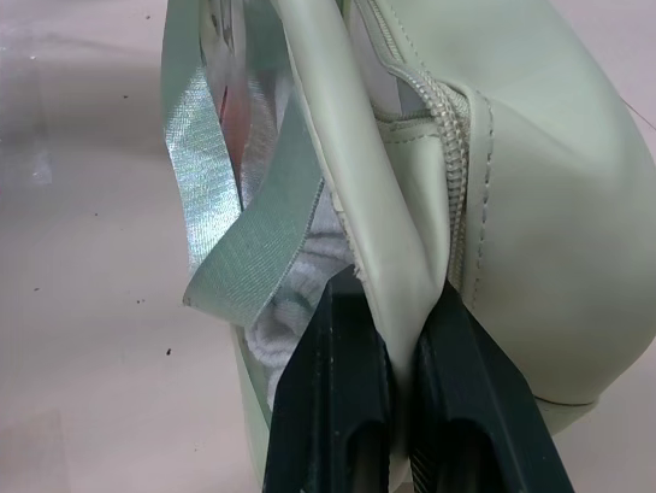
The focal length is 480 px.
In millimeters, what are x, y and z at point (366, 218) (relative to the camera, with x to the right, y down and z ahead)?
(5, -4, 66)

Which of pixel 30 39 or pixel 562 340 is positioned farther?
pixel 30 39

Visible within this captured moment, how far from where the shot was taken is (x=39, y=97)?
308 millimetres

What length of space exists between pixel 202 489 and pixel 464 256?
14.8cm

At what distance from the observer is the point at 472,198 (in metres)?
0.082

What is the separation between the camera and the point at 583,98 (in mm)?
96

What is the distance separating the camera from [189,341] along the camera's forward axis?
21.3 centimetres

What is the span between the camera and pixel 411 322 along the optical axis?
6.6 cm

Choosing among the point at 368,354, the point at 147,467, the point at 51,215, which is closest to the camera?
the point at 368,354

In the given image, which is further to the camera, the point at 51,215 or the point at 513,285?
the point at 51,215

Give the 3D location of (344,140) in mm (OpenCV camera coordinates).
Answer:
(3, -15, 69)

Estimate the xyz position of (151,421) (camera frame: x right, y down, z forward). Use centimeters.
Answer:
(-7.1, 7.0, 19.5)

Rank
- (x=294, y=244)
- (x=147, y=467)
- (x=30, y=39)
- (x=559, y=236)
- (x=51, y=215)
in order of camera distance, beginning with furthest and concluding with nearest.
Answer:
1. (x=30, y=39)
2. (x=51, y=215)
3. (x=147, y=467)
4. (x=294, y=244)
5. (x=559, y=236)

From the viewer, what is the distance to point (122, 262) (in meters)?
0.237

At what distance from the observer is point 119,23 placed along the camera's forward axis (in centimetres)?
35.5

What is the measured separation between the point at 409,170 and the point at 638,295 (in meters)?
0.057

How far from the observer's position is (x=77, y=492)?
181 mm

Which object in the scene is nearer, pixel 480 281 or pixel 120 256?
pixel 480 281

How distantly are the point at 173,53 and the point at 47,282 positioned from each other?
0.415 ft

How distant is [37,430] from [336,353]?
185 millimetres

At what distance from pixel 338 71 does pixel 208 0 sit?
5.56 inches

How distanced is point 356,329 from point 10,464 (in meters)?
0.188

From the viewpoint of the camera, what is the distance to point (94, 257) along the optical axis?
0.239 m
